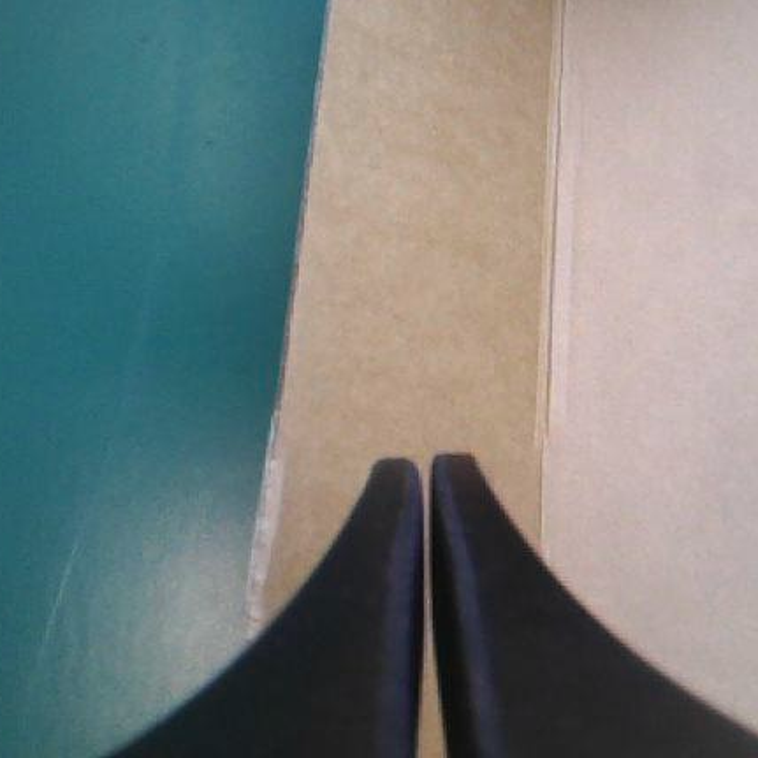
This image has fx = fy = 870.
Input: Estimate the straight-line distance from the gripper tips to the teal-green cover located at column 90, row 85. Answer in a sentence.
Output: The gap from the gripper tips to the teal-green cover located at column 90, row 85 is around 25.5 cm.
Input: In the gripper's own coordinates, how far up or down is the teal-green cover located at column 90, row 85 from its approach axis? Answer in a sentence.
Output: The gripper's vertical error to the teal-green cover located at column 90, row 85, expressed in its own frame, is 3.0 cm up.
